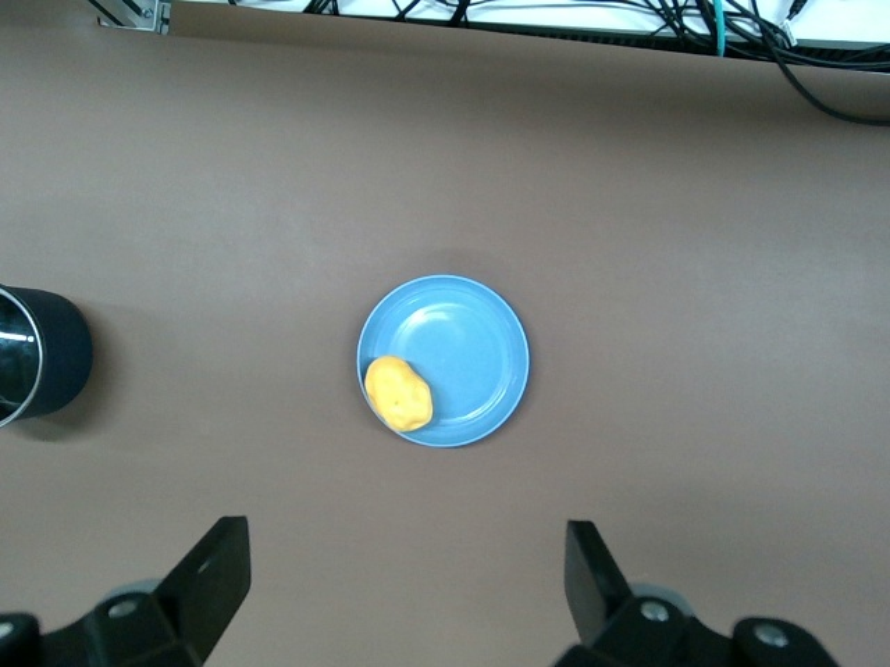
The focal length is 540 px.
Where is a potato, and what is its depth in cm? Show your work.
Position in the image: (399, 393)
Opposite edges: (370, 365), (426, 425)
Size in the image = √((426 − 370)² + (425 − 365)²) = 82 px
Physical size ≈ 9.2 cm
Distance from the camera = focal length × physical size / size in the image = 540 × 9.2 / 82 = 60.6 cm
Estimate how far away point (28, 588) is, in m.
0.68
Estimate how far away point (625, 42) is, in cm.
63.8
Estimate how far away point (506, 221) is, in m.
0.64
